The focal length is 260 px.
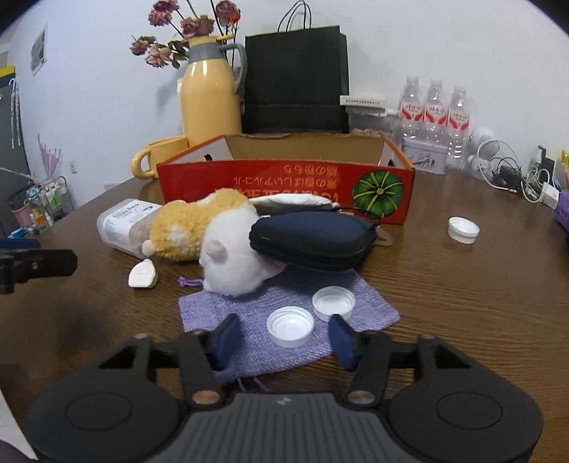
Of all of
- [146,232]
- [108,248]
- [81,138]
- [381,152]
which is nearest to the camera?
[146,232]

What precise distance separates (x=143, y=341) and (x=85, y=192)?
170.3 cm

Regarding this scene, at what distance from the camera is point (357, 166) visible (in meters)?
0.261

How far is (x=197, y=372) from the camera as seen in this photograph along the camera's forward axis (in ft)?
0.220

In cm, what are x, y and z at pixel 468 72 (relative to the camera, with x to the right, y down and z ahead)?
(46.0, -46.1, 41.6)

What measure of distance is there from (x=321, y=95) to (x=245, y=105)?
200 millimetres

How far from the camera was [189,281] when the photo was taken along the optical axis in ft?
0.693

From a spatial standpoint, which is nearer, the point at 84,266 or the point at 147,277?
the point at 147,277

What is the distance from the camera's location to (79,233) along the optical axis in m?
0.321

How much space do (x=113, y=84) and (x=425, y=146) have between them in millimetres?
1209

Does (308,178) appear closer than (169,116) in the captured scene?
Yes

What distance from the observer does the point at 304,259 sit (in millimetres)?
149

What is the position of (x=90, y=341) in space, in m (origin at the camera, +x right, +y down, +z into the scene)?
(-0.154, 0.067, 0.160)

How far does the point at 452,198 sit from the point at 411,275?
0.256m

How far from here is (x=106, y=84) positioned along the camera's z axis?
79.4cm

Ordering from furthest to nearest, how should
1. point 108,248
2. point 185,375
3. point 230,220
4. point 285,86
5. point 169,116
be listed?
point 169,116 > point 285,86 > point 108,248 > point 230,220 > point 185,375

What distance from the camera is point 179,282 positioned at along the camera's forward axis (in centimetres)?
21.6

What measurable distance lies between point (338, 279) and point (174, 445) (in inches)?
7.11

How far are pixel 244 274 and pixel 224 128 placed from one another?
1.524ft

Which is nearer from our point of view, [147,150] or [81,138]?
[147,150]

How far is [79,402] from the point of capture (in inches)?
1.63

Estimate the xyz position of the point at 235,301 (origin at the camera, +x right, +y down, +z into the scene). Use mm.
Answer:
(-36, 32, 188)

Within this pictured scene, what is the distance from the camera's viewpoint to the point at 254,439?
43 millimetres
